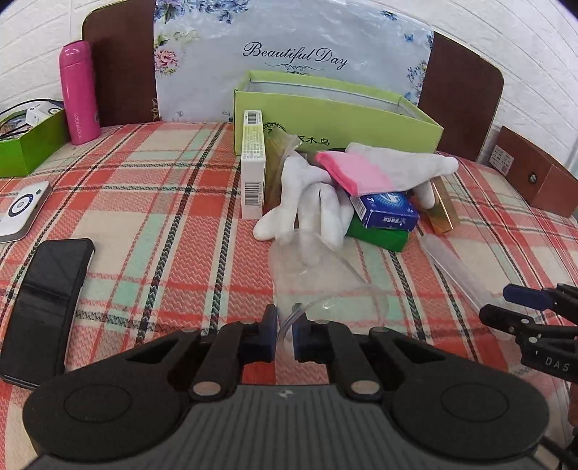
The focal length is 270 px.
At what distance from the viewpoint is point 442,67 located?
36.1 cm

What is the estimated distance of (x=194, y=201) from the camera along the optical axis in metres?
0.265

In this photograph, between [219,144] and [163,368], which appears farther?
[219,144]

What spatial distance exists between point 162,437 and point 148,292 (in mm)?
165

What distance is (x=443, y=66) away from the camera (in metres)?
0.360

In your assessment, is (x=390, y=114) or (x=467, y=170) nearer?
(x=390, y=114)

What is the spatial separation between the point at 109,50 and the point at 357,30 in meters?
0.443

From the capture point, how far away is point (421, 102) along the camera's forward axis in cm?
41.9

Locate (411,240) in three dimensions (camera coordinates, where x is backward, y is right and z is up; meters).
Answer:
(-0.260, 0.132, 0.004)

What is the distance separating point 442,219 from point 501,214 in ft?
0.684

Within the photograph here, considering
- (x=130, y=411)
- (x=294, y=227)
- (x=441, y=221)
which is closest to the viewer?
(x=130, y=411)

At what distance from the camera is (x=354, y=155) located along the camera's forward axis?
0.868 feet

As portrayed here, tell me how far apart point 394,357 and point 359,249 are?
177mm

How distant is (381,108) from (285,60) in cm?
19.2

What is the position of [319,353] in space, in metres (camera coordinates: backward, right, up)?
(-0.094, 0.013, -0.040)

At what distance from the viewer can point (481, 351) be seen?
174 mm

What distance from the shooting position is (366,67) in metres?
0.378

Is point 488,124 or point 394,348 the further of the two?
point 488,124

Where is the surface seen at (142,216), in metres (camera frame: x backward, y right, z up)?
(-0.240, -0.142, 0.028)

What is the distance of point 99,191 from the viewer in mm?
258

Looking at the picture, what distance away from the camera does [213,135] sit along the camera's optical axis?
37.5 centimetres

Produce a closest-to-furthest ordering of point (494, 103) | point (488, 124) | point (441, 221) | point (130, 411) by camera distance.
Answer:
1. point (130, 411)
2. point (441, 221)
3. point (494, 103)
4. point (488, 124)

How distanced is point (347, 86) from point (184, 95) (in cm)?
28.8
